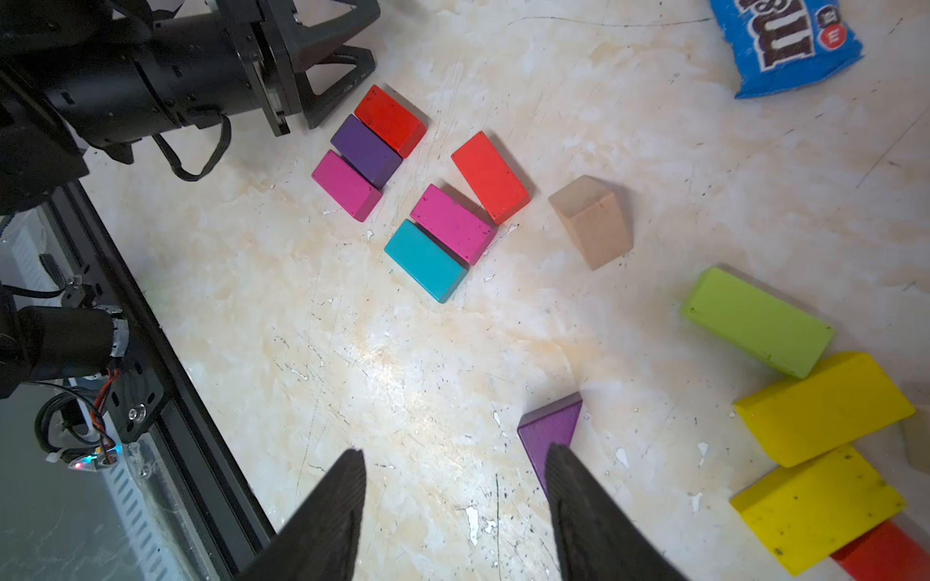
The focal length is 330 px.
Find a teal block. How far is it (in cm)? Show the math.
Pixel: (434, 269)
Edge pixels: (394, 234), (455, 288)
Apparent span = √((455 − 394)² + (288 − 234)²) = 81 px
Physical span ≈ 6.2 cm
Depth = focal length × physical span ÷ apparent span = 330 × 6.2 ÷ 81 = 25.3 cm
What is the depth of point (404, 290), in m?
0.258
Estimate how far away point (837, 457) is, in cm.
16.0
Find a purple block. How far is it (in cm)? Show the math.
Pixel: (366, 152)
Edge pixels: (352, 166), (378, 137)
Apparent span = √((378 − 352)² + (166 − 137)²) = 39 px
Physical span ≈ 3.1 cm
Depth = focal length × physical span ÷ apparent span = 330 × 3.1 ÷ 39 = 26.2 cm
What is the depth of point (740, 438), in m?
0.184
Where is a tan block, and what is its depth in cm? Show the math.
Pixel: (589, 208)
Edge pixels: (573, 181), (618, 257)
Apparent span = √((618 − 573)² + (257 − 181)²) = 88 px
Physical span ≈ 5.6 cm
Depth = focal length × physical span ÷ apparent span = 330 × 5.6 ÷ 88 = 21.0 cm
